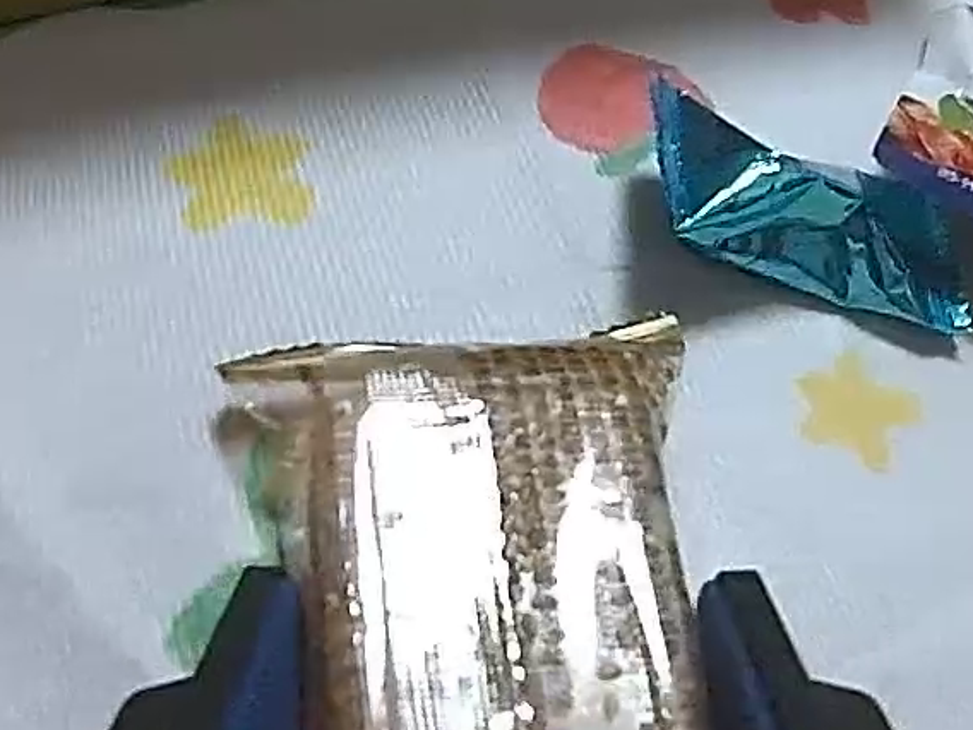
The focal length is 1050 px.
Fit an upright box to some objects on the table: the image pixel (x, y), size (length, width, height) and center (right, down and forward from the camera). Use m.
teal foil candy: [848, 239]; [0.060, 0.022, 0.020]; [0.053, -0.021, 0.162] m

